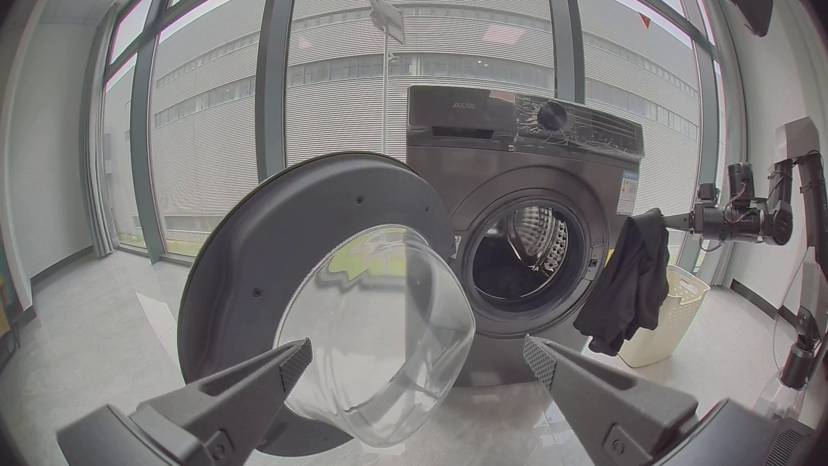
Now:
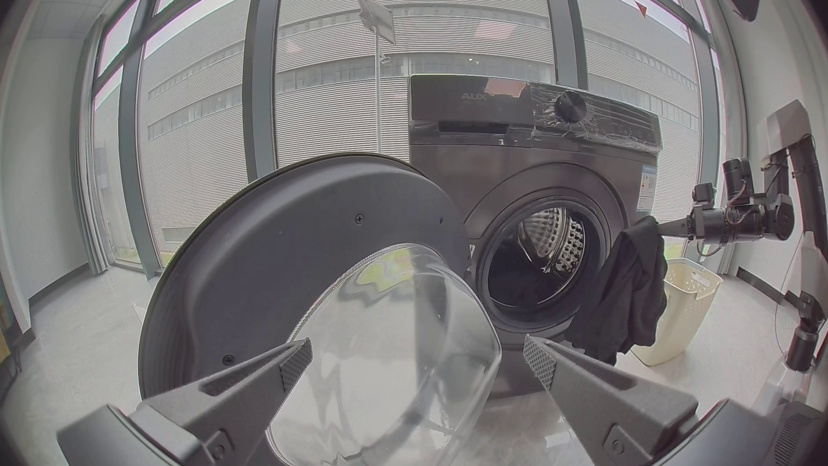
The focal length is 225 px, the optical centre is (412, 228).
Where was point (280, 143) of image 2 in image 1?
[288, 135]
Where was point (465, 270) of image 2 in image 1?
[450, 257]
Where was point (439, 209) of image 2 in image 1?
[426, 202]
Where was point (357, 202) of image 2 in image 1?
[358, 191]
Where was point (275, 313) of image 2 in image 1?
[294, 268]
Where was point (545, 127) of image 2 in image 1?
[527, 134]
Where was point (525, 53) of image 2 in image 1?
[527, 59]
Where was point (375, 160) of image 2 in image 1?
[377, 158]
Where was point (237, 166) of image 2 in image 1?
[243, 159]
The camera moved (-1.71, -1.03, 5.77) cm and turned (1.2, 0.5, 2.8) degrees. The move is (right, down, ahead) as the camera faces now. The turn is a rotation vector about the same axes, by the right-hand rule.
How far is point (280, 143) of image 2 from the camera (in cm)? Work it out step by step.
Match in image 1: (288, 135)
Lens distortion: too large to triangulate
Depth by eye ≈ 95.4 cm
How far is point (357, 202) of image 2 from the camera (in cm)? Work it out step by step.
Match in image 1: (358, 191)
Lens distortion: small
Corrected for the turn = (358, 191) rotated by (-1.2, -0.5, -2.8) degrees = (354, 198)
Parallax in y = 198 − 202 = -4 px, too small to triangulate
Depth by eye ≈ 16.5 cm
